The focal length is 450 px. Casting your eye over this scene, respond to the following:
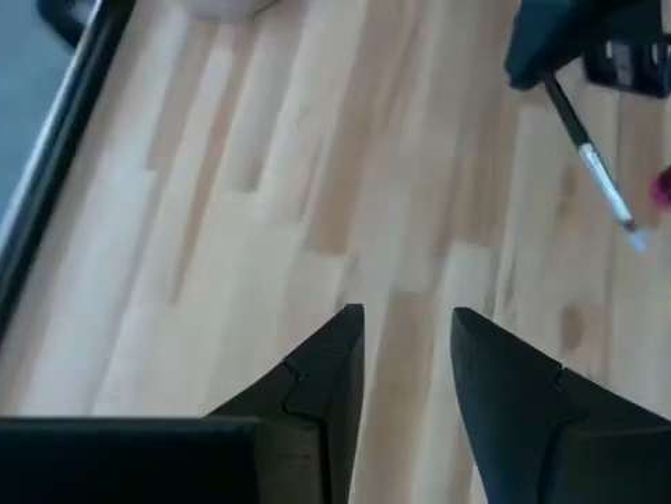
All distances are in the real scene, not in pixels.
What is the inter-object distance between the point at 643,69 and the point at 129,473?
1.076 ft

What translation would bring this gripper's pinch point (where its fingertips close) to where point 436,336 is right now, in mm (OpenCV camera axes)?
(65, 49, 257)

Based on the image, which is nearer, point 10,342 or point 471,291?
point 471,291

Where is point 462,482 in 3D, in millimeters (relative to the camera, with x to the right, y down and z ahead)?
(96, 175, 334)

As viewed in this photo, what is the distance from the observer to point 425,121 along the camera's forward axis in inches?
16.44

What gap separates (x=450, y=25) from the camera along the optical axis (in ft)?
1.450

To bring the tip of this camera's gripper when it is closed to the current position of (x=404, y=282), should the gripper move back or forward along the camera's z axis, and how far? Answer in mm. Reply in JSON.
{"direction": "forward", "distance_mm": 272}

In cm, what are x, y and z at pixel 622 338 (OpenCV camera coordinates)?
(23.2, 6.9, 34.6)

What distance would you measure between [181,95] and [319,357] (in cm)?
44.0

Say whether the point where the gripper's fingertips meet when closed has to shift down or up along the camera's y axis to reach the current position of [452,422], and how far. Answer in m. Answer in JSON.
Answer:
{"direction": "down", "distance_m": 0.113}

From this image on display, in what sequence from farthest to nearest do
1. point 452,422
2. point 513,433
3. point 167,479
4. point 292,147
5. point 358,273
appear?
point 292,147, point 358,273, point 452,422, point 513,433, point 167,479

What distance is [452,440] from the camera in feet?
1.125

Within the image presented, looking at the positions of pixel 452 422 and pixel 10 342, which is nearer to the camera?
pixel 452 422

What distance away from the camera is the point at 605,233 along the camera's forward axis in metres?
0.370

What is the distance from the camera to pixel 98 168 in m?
0.443

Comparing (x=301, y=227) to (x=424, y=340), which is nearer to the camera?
(x=424, y=340)

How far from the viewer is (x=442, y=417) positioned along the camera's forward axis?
348mm

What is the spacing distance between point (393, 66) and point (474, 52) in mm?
80

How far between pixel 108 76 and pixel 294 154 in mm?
214

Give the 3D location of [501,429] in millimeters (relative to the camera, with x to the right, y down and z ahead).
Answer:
(29, 31, 76)

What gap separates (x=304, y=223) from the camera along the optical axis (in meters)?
0.405

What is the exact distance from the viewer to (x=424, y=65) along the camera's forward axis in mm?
434

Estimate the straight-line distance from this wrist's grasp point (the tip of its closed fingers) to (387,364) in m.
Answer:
0.267

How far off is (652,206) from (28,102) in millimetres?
1787

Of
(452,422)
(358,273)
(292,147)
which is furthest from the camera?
(292,147)

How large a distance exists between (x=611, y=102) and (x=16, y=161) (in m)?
1.665

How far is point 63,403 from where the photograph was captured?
1.267 ft
